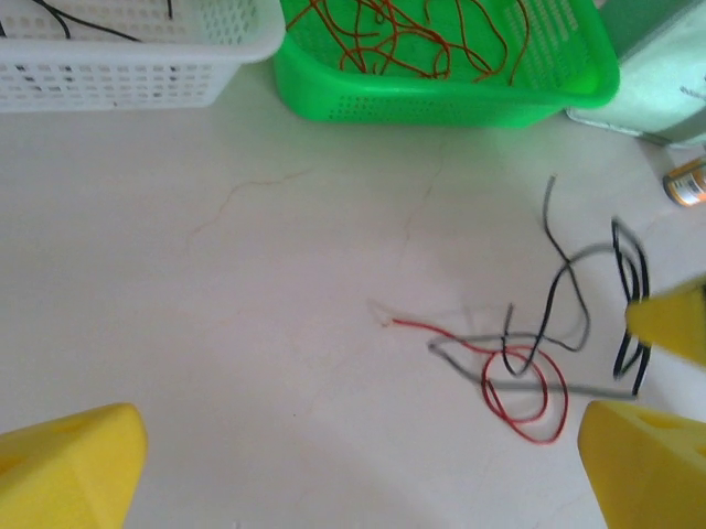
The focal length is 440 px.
Query: fingertips to the white basket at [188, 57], forward component along the approach axis only? In m, please.
Result: 0.217
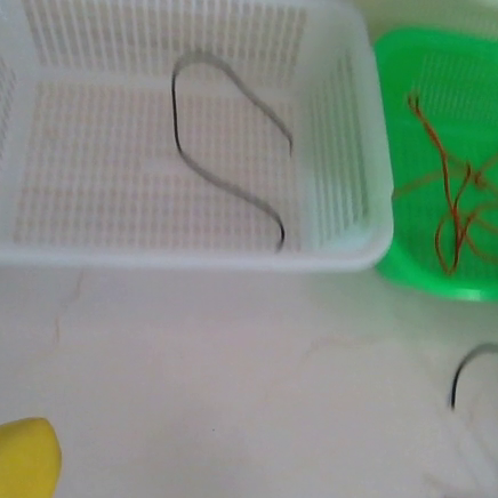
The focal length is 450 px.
Query: fingertips to the white basket at [43, 160], forward component along the approach axis only? In m, please.
Result: 0.341
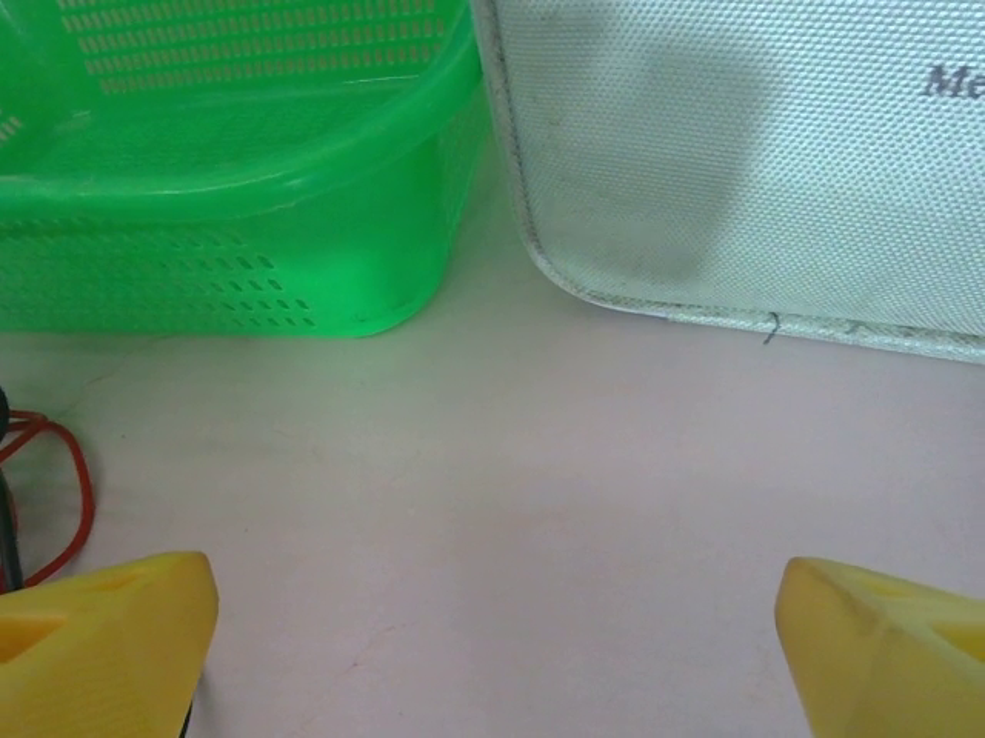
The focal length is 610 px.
Query: fingertips to the green basket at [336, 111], forward component along the approach axis only? In m, please.
Result: 0.305
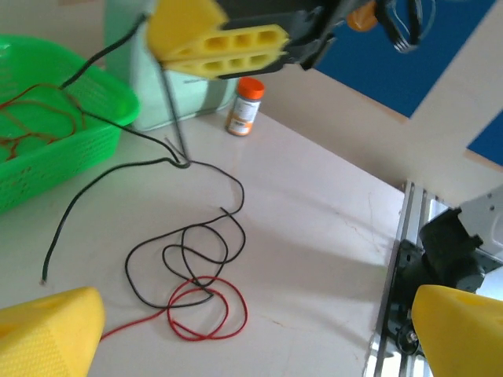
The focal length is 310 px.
Query: fingertips to the green basket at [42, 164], forward component along the approach axis only? In m, please.
Result: 0.259
